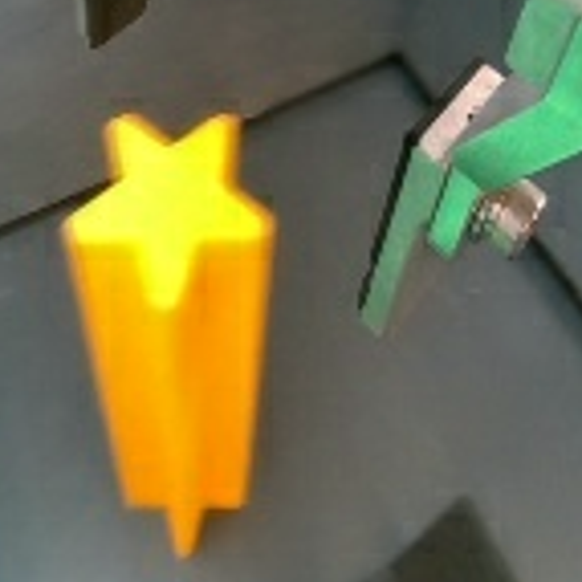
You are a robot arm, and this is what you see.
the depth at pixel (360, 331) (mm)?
338
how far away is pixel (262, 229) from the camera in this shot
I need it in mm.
169
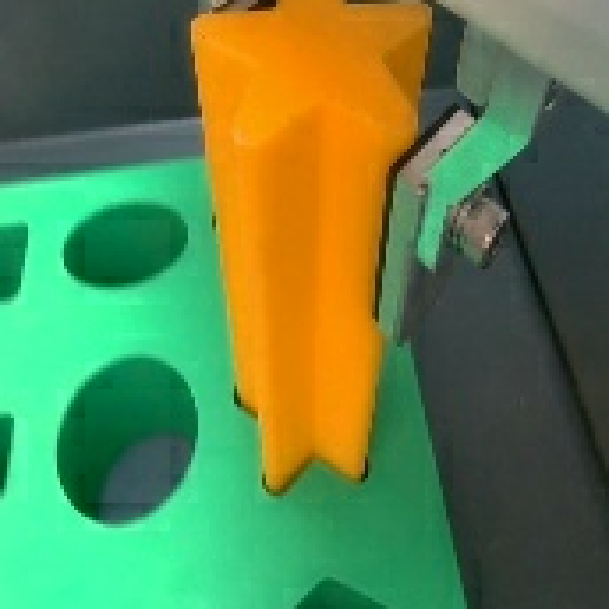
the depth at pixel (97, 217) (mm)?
260
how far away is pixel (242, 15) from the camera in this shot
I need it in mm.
131
